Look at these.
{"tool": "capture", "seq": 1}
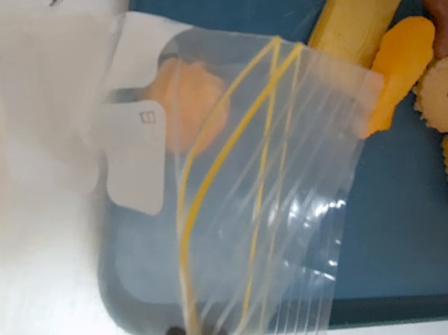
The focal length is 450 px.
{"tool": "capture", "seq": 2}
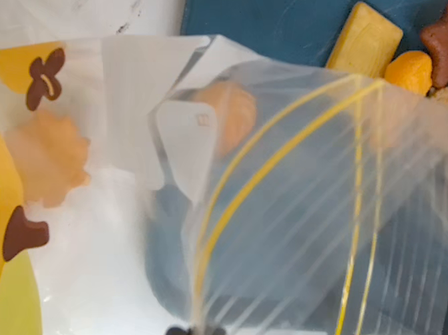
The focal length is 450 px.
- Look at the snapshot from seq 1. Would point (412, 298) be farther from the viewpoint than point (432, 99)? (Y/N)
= Y
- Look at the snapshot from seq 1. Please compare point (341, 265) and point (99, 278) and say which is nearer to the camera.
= point (99, 278)
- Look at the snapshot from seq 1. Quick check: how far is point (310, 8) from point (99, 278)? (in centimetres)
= 15.3
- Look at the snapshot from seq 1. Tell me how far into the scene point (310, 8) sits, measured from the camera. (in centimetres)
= 20.9
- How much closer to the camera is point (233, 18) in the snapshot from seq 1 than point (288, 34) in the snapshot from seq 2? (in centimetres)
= 5.3
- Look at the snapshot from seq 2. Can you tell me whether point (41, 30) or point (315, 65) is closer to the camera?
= point (41, 30)
